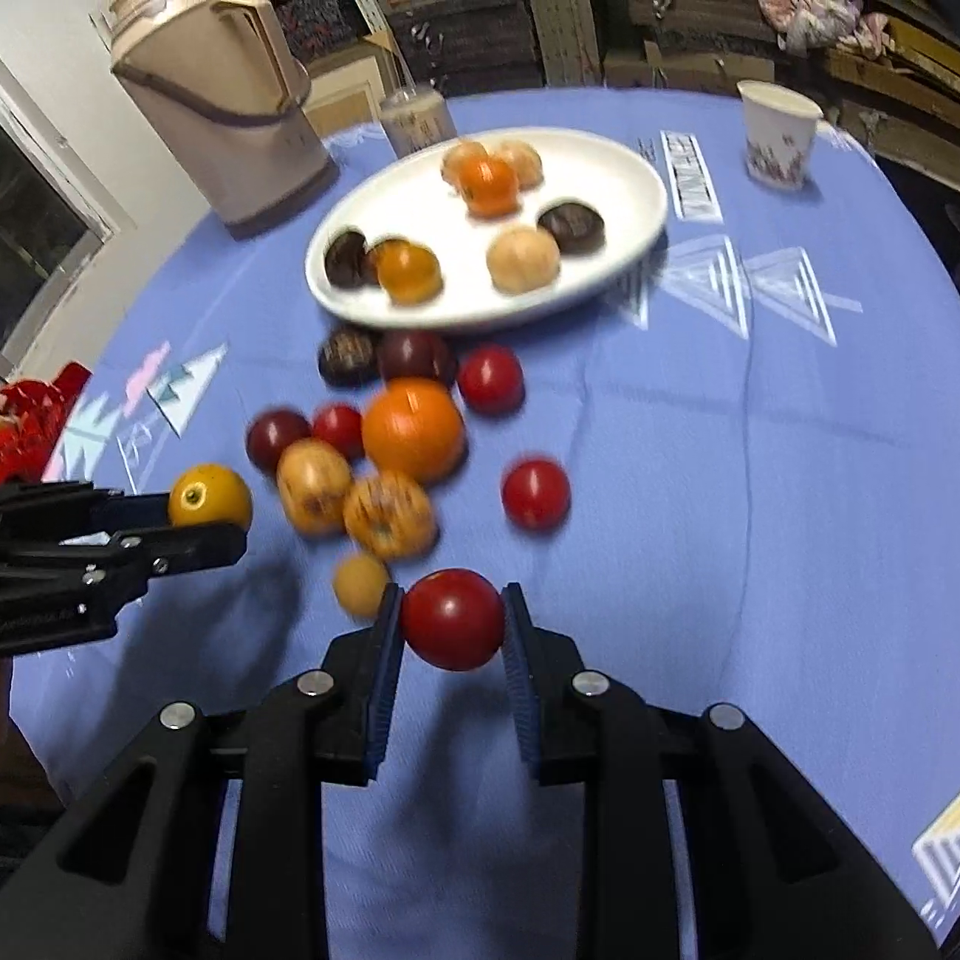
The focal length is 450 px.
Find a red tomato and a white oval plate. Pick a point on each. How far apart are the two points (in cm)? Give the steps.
Red tomato: at (450, 618), depth: about 10.5 cm
White oval plate: at (405, 198), depth: about 33.9 cm
Offset across the image: about 28.7 cm
Depth offset = 33.9 - 10.5 = 23.4 cm
Distance = sqrt(offset across the image^2 + depth offset^2) = sqrt(28.7^2 + 23.4^2) = 37.0 cm
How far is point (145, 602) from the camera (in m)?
0.255
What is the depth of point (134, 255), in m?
1.034
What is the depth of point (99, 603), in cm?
9.7
